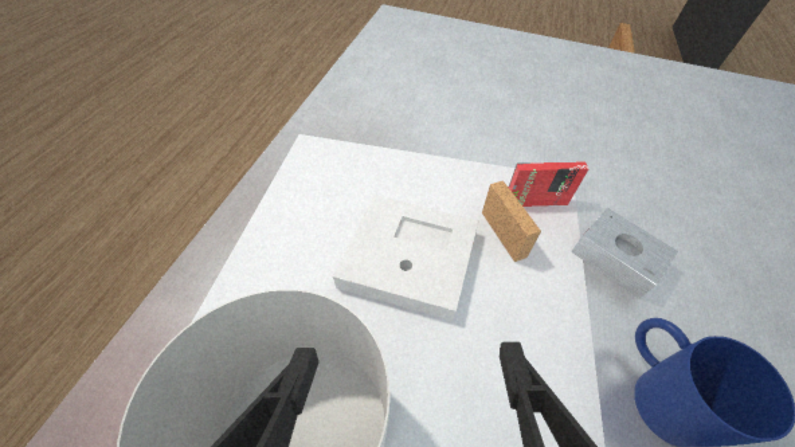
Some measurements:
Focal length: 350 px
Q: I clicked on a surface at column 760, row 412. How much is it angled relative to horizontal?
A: ~89°.
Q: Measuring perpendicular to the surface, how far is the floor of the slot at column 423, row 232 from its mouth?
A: ~0.008 meters.
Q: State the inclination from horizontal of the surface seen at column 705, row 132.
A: ~0°.
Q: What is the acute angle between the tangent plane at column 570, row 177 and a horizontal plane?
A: ~90°.
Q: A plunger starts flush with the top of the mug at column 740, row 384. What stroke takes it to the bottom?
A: ~0.086 meters.
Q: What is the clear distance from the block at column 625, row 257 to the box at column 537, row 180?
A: ~0.046 meters.
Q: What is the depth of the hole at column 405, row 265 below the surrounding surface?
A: ~0.015 meters.
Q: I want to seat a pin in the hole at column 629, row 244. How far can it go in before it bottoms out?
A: ~0.011 meters.
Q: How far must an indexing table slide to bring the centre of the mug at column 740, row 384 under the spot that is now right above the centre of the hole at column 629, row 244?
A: ~0.179 meters.
